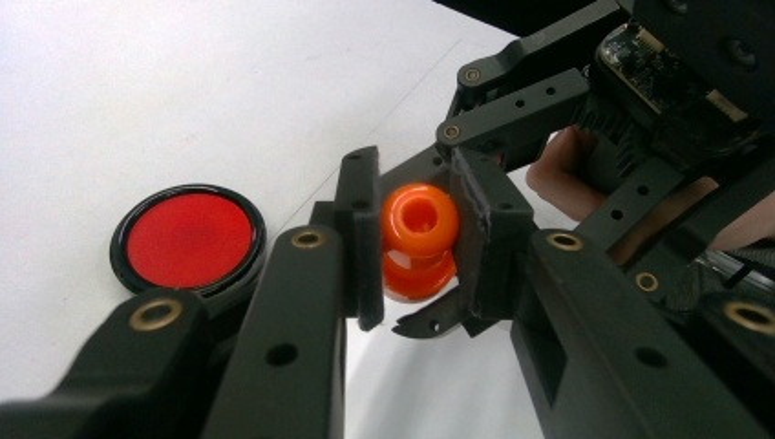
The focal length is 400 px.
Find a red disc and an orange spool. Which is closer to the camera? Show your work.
Red disc: at (189, 240), depth ≈ 19.0 cm
Orange spool: at (421, 222), depth ≈ 10.4 cm
Comparison: 10.4 < 19.0
Closer to the camera: orange spool
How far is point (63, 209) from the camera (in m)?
0.199
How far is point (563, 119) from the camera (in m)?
0.136
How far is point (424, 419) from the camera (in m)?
0.173
